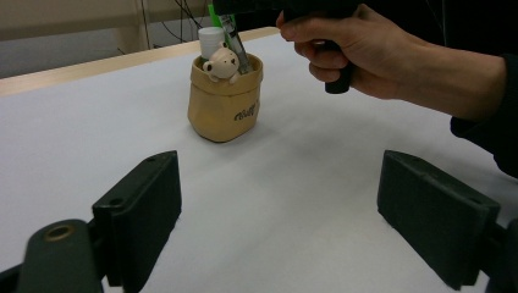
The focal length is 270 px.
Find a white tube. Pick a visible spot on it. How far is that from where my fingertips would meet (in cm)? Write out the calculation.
Where the fingertips would meet: pixel (281, 164), depth ≈ 11.4 cm
White tube: pixel (210, 40), depth ≈ 24.9 cm
Ahead = object depth - fingertip depth = 24.9 - 11.4 = 13.5 cm
Right of the fingertips ≈ -5.5 cm
Down from the fingertips ≈ -10.7 cm
Straight-line distance = √(ahead² + right² + down²) = √(13.5² + (-5.5)² + (-10.7)²) = 18.1 cm
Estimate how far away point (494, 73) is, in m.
0.214
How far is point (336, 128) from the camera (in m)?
0.348
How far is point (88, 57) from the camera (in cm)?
194.1
